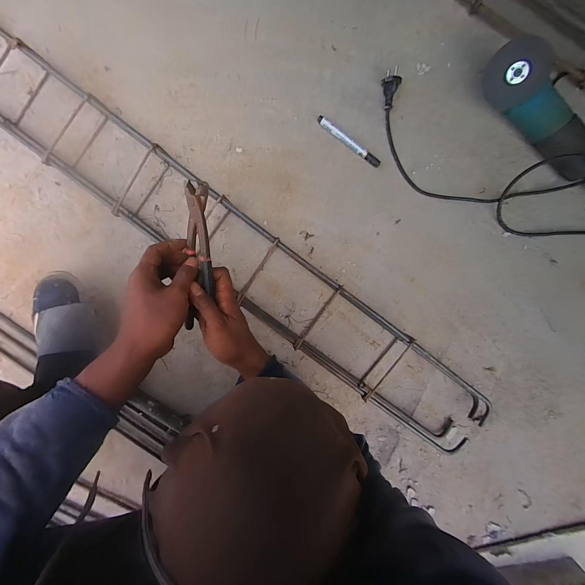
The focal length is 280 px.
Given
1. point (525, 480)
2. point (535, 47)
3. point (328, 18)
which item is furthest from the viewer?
point (525, 480)

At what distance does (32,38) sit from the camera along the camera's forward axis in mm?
547

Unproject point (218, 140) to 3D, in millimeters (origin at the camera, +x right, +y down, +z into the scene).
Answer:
(-144, -297, 553)

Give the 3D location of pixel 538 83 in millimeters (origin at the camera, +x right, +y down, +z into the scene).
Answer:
(416, -353, 480)

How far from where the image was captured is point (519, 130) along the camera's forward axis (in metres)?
0.533

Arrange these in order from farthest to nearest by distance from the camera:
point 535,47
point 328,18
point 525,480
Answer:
point 525,480
point 328,18
point 535,47

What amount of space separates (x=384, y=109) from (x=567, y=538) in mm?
936

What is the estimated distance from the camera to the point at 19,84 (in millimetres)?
552

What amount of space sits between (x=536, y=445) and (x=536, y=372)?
156 mm

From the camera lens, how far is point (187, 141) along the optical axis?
55.4cm

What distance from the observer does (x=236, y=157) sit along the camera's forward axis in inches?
21.88

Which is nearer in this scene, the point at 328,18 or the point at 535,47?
the point at 535,47

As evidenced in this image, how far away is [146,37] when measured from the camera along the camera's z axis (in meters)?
0.536

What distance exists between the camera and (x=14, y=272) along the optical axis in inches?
23.17

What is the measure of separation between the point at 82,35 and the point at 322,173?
52.5cm

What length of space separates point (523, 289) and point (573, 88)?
0.392 m

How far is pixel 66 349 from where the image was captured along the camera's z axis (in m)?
0.480

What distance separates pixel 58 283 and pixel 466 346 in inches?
30.30

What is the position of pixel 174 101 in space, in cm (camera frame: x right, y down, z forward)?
(-22.7, -36.8, 54.7)

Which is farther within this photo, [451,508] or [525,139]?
[451,508]

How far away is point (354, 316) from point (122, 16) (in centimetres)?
72.0

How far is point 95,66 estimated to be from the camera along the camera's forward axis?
54.2 centimetres
